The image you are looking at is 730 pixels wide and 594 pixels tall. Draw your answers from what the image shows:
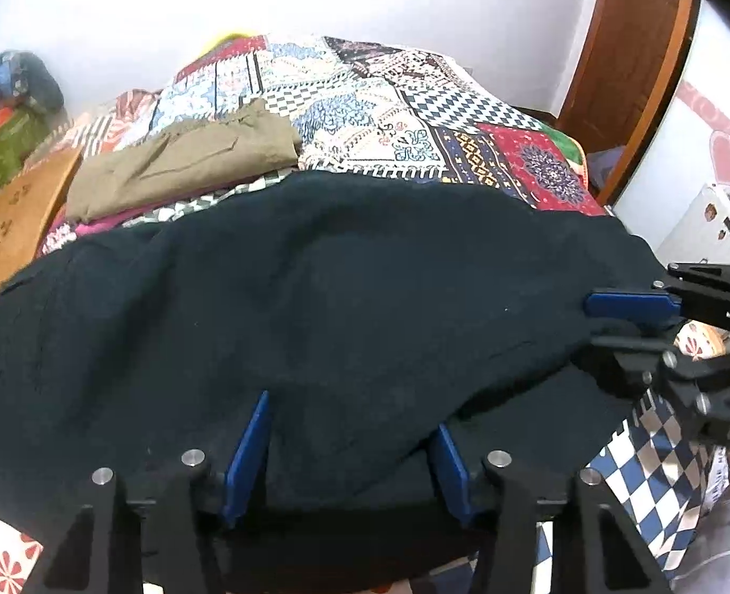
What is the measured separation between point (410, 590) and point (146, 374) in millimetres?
139

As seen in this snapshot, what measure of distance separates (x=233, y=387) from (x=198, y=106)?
0.541m

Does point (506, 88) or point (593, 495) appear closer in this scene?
point (593, 495)

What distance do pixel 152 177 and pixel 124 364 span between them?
251mm

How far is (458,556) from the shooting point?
0.081 m

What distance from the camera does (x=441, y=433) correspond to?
8.9 centimetres

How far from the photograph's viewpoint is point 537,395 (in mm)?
119

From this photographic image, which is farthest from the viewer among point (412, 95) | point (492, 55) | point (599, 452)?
point (492, 55)

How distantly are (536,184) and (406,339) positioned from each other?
1.079 feet

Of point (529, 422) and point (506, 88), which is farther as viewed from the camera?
point (506, 88)

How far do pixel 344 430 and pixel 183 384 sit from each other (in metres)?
0.072

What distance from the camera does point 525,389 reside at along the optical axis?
0.395 feet

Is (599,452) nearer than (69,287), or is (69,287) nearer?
(599,452)

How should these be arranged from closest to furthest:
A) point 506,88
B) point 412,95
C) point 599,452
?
point 599,452
point 412,95
point 506,88

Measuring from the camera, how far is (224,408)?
113 mm

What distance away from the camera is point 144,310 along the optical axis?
0.130 metres

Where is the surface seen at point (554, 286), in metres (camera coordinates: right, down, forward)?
(0.105, -0.007, 0.159)

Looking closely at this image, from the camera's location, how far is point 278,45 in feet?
1.756

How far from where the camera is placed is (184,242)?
150mm

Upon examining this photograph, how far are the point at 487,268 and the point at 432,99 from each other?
1.131 feet

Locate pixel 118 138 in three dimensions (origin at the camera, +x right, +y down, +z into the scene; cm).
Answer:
(-62.9, -42.8, 58.9)

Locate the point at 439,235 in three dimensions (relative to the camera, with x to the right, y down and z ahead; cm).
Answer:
(4.3, -3.6, 18.2)

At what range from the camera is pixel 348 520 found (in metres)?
0.085
